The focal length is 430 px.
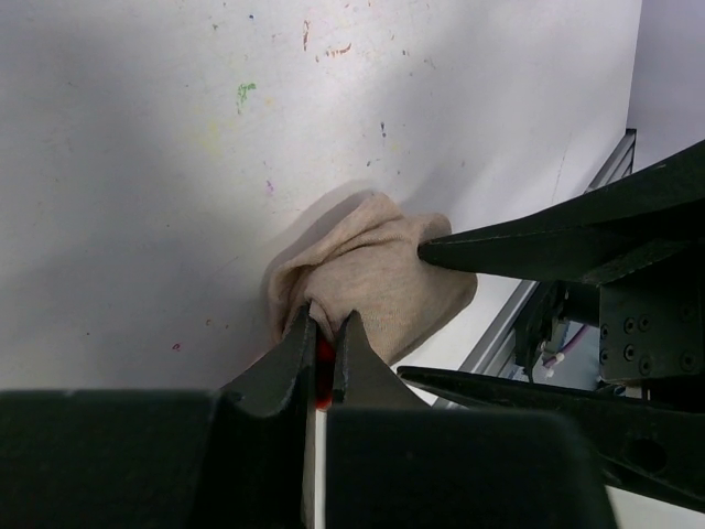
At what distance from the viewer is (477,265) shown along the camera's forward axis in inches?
6.68

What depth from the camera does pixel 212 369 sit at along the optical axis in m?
0.142

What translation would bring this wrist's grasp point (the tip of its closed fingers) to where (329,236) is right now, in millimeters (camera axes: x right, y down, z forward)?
(-2, -29, 7)

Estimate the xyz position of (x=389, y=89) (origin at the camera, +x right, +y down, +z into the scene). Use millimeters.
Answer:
(16, -73, 177)

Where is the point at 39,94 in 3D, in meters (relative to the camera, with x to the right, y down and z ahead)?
(-0.067, -0.037, 0.092)

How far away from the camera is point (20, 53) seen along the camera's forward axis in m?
0.088

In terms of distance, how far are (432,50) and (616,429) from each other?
0.166 m

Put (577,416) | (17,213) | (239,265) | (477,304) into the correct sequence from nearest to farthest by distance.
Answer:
(17,213), (577,416), (239,265), (477,304)

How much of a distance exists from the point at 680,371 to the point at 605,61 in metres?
0.376

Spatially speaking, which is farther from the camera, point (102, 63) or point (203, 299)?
point (203, 299)

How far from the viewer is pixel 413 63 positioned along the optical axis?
0.608 ft

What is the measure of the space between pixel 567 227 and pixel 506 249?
0.93 inches

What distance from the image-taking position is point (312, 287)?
0.140 m

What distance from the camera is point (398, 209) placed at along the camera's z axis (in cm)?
17.9

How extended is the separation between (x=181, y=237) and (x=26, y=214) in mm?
37

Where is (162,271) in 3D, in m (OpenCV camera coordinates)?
(-0.053, 0.001, 0.121)

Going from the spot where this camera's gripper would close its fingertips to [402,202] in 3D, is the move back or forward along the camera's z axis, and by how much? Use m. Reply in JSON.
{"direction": "forward", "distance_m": 0.053}

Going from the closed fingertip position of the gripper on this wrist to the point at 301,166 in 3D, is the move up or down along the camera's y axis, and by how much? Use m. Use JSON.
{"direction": "up", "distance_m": 0.053}

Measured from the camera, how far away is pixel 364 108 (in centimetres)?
16.8

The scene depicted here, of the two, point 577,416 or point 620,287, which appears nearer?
point 577,416

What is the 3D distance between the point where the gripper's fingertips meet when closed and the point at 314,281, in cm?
1.6

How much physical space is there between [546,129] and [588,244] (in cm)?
21.8

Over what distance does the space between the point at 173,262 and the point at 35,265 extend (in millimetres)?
33

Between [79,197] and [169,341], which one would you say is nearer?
[79,197]

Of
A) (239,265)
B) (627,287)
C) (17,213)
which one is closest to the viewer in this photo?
(17,213)

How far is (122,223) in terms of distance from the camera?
11.0 cm

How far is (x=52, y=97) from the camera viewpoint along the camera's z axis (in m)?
0.093
